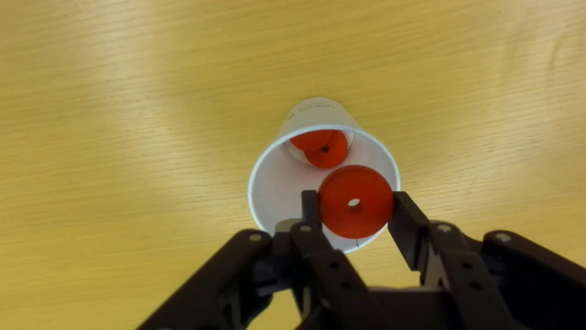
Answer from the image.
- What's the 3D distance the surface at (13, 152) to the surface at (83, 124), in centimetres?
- About 8.0 cm apart.
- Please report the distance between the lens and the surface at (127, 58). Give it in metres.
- 0.272 m from the camera.
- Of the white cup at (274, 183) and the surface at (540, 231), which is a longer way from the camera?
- The surface at (540, 231) is the farther one.
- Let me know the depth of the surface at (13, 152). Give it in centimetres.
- Close to 31.5 cm.
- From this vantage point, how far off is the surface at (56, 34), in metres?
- Roughly 0.266 m.
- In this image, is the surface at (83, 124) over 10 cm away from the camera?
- yes
